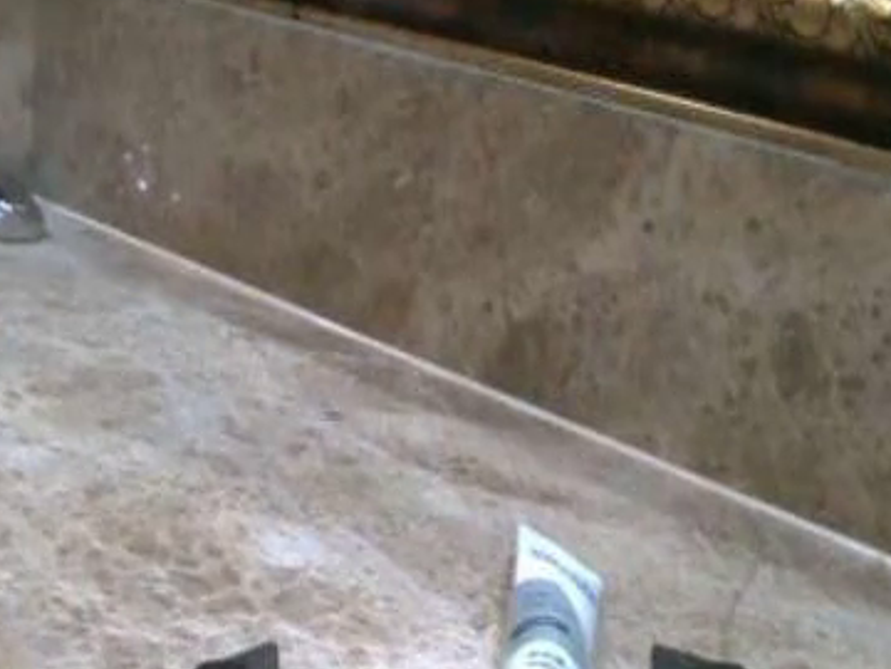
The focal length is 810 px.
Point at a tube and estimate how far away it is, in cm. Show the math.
Pixel: (548, 628)
Opposite edges: (505, 638), (596, 648)
Size in pixels = sqrt((596 - 505)**2 + (648 - 638)**2) = 92 px
Physical size ~ 2.7 cm
Depth = focal length * physical size / size in pixels = 810 * 2.7 / 92 = 23.8 cm
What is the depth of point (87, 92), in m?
0.530
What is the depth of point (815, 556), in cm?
34.8
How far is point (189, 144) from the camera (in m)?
0.498
